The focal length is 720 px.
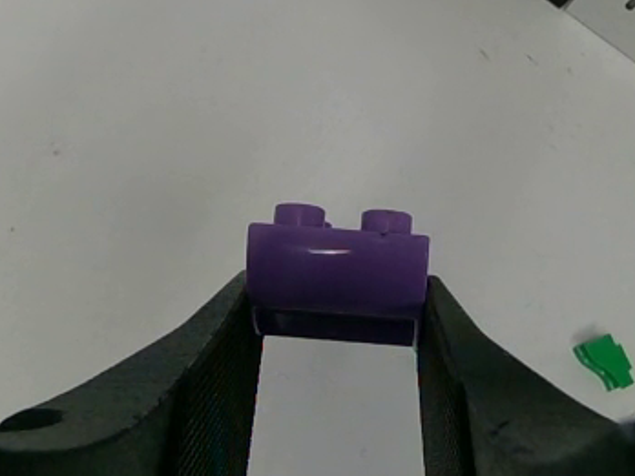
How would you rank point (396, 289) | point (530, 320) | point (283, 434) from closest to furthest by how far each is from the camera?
point (396, 289) → point (283, 434) → point (530, 320)

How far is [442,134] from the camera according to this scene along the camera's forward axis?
0.45 m

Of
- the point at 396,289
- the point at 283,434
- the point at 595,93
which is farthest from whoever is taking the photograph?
the point at 595,93

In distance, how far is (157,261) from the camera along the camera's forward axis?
0.39m

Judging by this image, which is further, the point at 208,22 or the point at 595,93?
the point at 595,93

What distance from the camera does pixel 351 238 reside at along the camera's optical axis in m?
0.12

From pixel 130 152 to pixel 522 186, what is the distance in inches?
9.49

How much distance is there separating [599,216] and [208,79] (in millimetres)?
264

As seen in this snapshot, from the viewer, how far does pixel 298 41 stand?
0.45 m

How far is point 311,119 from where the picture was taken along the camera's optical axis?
43.4 cm

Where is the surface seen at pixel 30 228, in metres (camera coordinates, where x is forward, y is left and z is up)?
(0.382, 0.149, 0.005)

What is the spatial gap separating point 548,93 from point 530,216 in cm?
9.4

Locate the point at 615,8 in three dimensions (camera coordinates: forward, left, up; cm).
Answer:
(47.6, -20.8, 16.1)

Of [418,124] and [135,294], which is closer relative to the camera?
[135,294]

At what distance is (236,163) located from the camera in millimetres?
416

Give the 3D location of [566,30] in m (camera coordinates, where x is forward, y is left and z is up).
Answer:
(0.499, -0.181, 0.151)

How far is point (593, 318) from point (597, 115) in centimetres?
14.5

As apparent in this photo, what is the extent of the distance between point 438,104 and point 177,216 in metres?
0.18

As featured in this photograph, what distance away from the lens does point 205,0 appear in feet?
1.46

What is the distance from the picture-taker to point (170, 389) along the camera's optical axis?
0.286ft

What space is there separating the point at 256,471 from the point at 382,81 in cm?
24.5

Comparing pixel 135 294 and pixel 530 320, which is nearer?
pixel 135 294

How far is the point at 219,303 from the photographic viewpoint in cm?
12.6
